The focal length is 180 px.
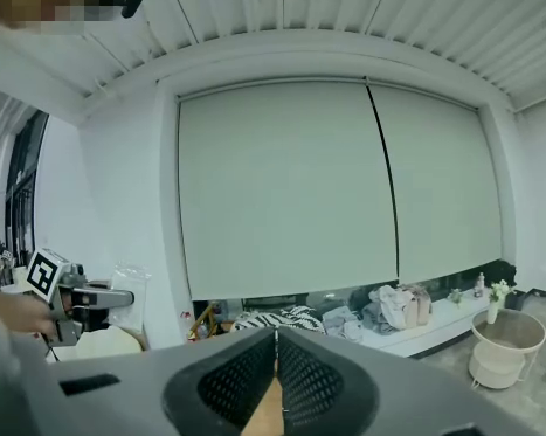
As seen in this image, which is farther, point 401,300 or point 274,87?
point 274,87

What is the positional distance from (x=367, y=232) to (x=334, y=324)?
2.545ft

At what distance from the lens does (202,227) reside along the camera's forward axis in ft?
4.416

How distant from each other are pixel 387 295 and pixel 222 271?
1323 mm

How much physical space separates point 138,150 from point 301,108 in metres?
1.349

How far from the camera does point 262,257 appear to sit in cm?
129.8

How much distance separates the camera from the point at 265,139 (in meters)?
1.369

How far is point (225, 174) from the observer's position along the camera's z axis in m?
1.367

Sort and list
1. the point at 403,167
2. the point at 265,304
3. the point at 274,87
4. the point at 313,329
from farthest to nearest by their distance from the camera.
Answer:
the point at 265,304 → the point at 274,87 → the point at 403,167 → the point at 313,329

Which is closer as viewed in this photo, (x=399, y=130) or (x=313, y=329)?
(x=313, y=329)

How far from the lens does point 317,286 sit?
1256mm

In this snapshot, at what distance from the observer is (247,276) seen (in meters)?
1.294

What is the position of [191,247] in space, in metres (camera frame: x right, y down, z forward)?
(-0.657, 0.222, 1.340)

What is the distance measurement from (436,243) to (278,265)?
1422mm

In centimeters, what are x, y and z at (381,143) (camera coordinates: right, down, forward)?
(90.1, -65.4, 131.8)

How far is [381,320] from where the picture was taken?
105.8 centimetres

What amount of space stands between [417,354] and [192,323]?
1.941 meters

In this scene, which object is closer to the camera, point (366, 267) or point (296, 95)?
point (366, 267)

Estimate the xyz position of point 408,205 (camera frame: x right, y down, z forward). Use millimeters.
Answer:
(1124, -137, 1263)

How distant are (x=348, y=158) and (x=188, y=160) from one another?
4.235ft

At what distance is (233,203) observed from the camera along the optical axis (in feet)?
4.409

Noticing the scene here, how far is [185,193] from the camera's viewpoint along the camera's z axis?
1378mm

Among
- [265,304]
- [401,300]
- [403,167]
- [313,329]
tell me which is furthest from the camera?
[265,304]
